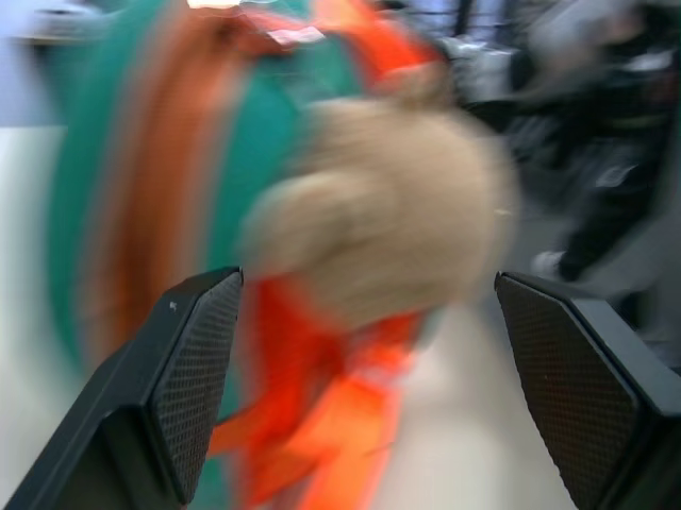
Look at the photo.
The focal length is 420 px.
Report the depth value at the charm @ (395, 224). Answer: About 0.124 meters.
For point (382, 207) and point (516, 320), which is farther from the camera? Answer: Point (382, 207).
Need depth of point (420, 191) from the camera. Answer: About 0.126 meters.
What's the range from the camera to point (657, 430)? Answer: About 0.056 meters.
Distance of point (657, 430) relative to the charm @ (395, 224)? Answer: About 0.080 meters.
